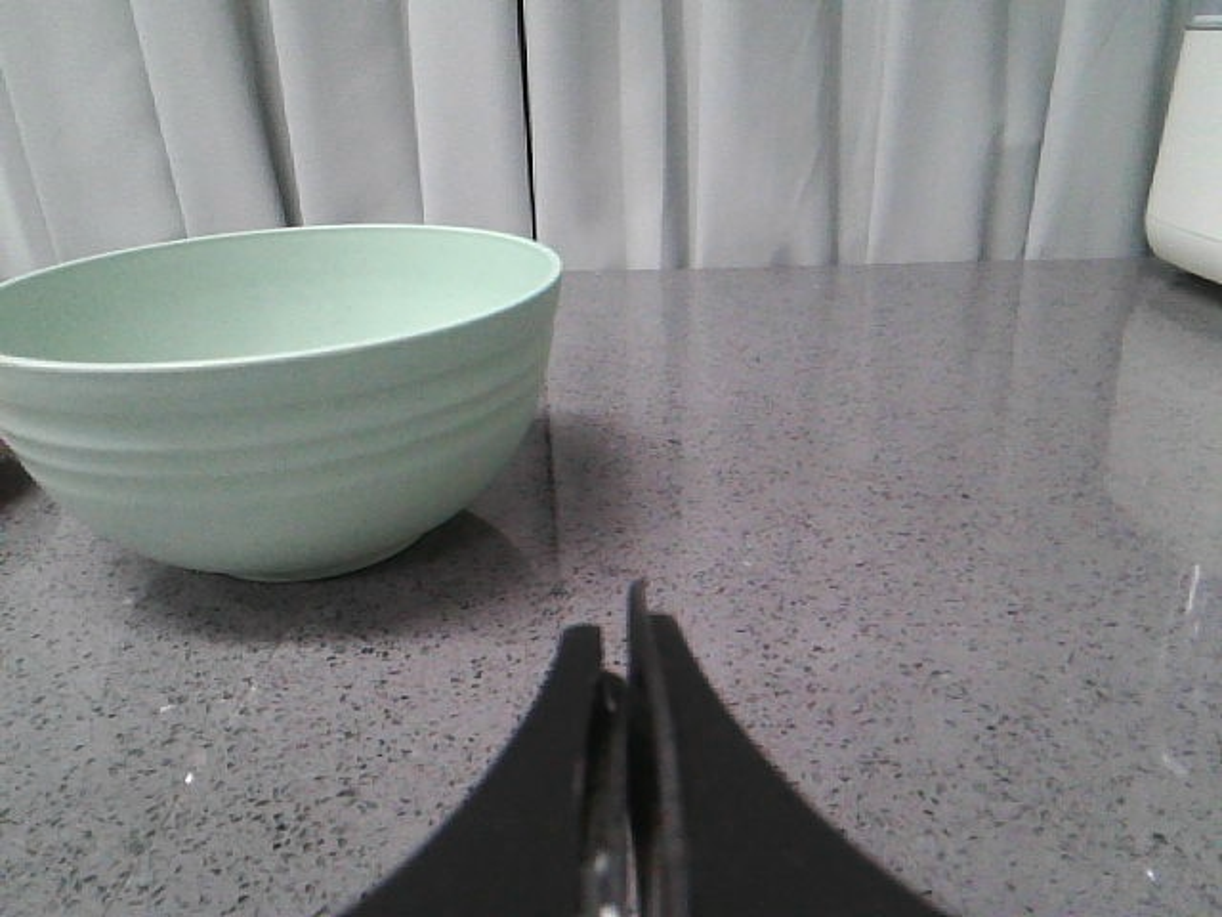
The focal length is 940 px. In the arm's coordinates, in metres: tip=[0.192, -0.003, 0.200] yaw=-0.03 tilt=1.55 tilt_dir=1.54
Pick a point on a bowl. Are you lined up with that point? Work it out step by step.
Bowl: at (277, 392)
Spot straight below the gripper: below the image
Gap right in the image ≈ -0.089 m
Gap up in the image ≈ 0.135 m
Image right, in the arm's axes = (cos(yaw), sin(yaw)) = (cos(-0.03), sin(-0.03)) = (1.000, -0.030)
Image up, in the arm's axes = (-sin(yaw), cos(yaw)) = (0.030, 1.000)
Move = gap right * image right + gap up * image up = -0.089 * (1.000, -0.030) + 0.135 * (0.030, 1.000) = (-0.085, 0.138) m
Target = tip + move = (0.192, -0.003) + (-0.085, 0.138) = (0.107, 0.135) m
Length of the move = sqrt((-0.085)^2 + 0.138^2) = 0.162 m
Lined up (within 0.02 m)? 0.162 >= 0.02, so no
